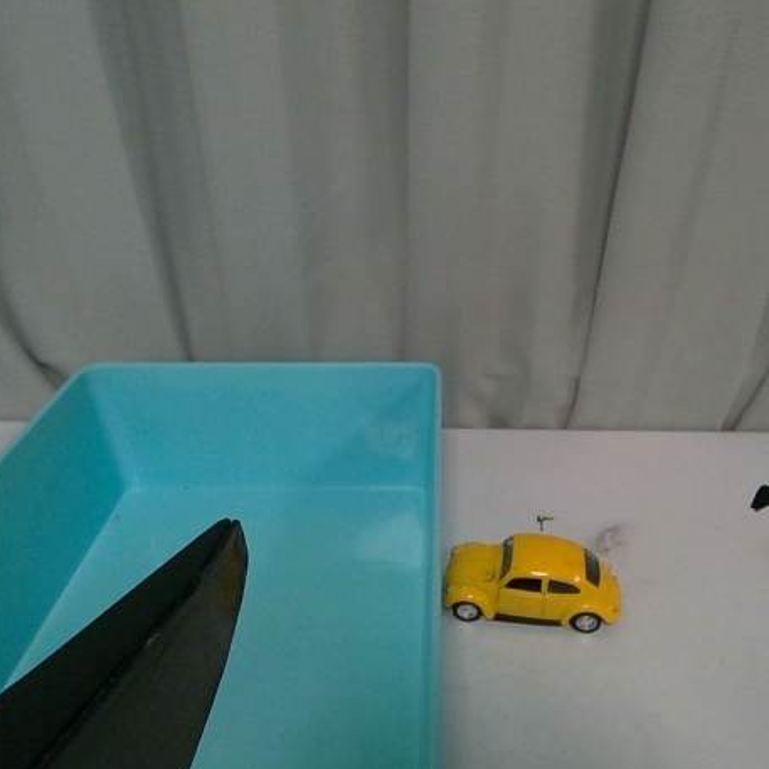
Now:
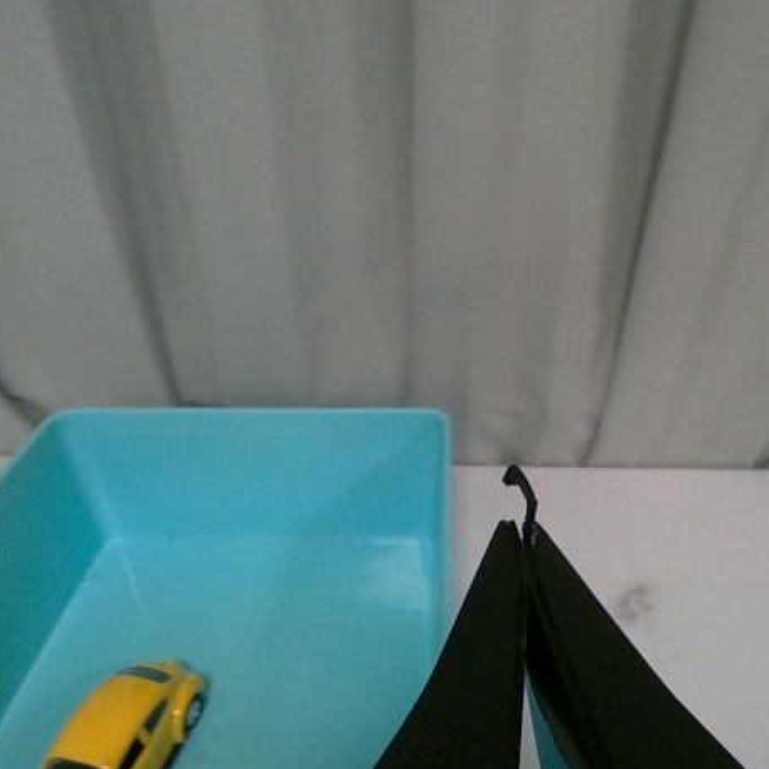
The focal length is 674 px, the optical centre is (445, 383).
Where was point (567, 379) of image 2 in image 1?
[548, 343]
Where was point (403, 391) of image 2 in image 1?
[399, 354]
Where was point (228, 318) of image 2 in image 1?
[240, 285]
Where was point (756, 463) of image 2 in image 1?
[724, 425]
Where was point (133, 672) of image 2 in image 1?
hidden
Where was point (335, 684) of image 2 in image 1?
[338, 605]
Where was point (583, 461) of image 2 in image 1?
[564, 424]
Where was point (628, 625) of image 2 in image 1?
[603, 556]
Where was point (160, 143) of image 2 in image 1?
[183, 124]
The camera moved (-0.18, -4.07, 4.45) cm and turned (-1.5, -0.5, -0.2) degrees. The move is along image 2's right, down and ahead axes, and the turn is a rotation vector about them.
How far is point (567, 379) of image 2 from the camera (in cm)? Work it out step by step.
Match in image 1: (548, 343)
Lens distortion: small
Without the rotation = (548, 343) rotated by (1.5, 0.5, 0.2) degrees = (554, 326)
Disparity in y = 326 − 379 = -53 px
Pixels from centre = 326 − 383 = -57 px
Depth = (focal length × move down − pixels from centre × move ahead) ÷ disparity = (674 × (-4.07) − (-57) × 4.45) ÷ (-53) = (-2743.18 − (-253.65)) ÷ (-53) = -2489.53 ÷ (-53) = 47.0 cm
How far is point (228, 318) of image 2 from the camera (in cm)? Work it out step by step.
Match in image 1: (240, 285)
Lens distortion: small
Without the rotation = (240, 285) rotated by (1.5, 0.5, 0.2) degrees = (246, 266)
Disparity in y = 266 − 318 = -52 px
Pixels from centre = 266 − 383 = -117 px
Depth = (focal length × move down − pixels from centre × move ahead) ÷ disparity = (674 × (-4.07) − (-117) × 4.45) ÷ (-52) = (-2743.18 − (-520.65)) ÷ (-52) = -2222.53 ÷ (-52) = 42.7 cm
